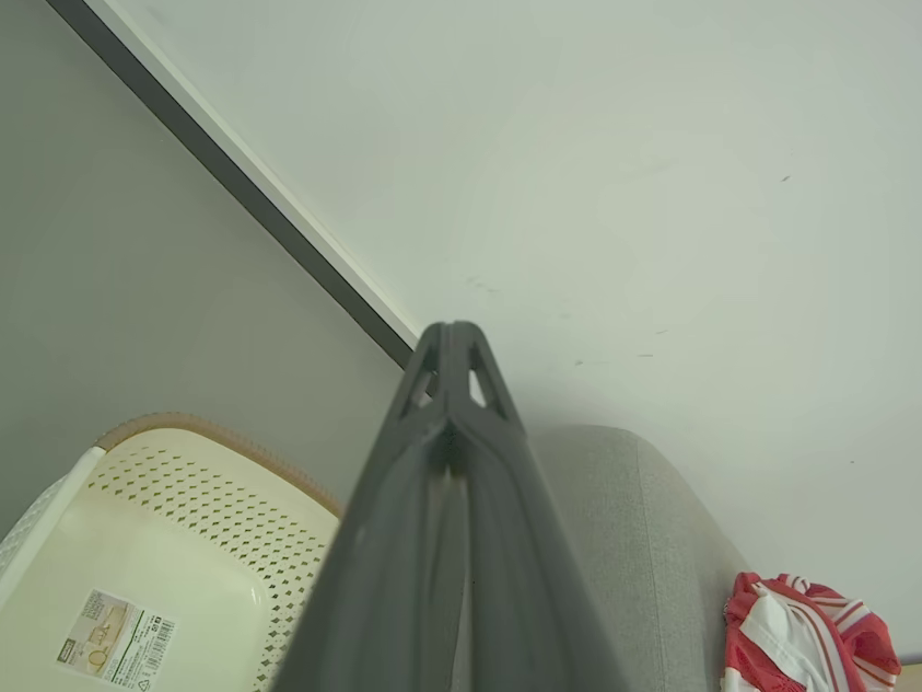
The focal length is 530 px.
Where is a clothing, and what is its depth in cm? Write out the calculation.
Location: (803, 633)
Opposite edges: (725, 631), (888, 631)
Apparent span = 888 - 725 = 163 px
Real span: about 15.6 cm
Distance from the camera = focal length * real span / apparent span = 530 * 15.6 / 163 = 50.7 cm
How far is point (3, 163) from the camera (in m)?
0.483
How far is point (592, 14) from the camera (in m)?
0.507
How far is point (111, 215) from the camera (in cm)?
55.5
